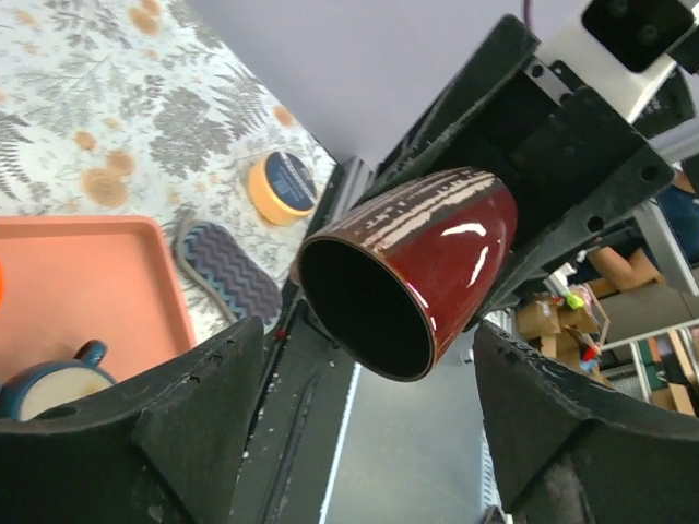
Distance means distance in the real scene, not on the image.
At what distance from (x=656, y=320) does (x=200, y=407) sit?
15.027 ft

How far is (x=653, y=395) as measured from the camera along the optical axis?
3424 millimetres

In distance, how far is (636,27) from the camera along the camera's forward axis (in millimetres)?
206

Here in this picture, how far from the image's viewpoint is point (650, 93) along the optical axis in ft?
0.741

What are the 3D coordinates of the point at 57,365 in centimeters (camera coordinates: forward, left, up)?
(33.3, 20.3, -7.2)

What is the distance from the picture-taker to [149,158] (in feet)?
1.829

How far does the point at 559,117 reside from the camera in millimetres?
226

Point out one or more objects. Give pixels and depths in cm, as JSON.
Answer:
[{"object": "tape roll", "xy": [279, 186], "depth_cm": 65.4}]

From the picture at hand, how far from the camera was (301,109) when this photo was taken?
33.17 inches

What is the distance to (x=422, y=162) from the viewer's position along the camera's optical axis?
211 millimetres

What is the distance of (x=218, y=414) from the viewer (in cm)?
10.7

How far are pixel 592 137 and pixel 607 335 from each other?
4.403 meters

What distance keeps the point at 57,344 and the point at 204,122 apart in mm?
366

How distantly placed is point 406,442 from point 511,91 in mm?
576

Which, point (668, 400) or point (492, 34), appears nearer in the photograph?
point (492, 34)

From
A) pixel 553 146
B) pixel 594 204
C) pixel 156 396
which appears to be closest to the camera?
pixel 156 396

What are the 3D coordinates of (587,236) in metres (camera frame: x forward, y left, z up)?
(0.210, -0.109, 0.012)

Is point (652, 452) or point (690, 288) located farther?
point (690, 288)
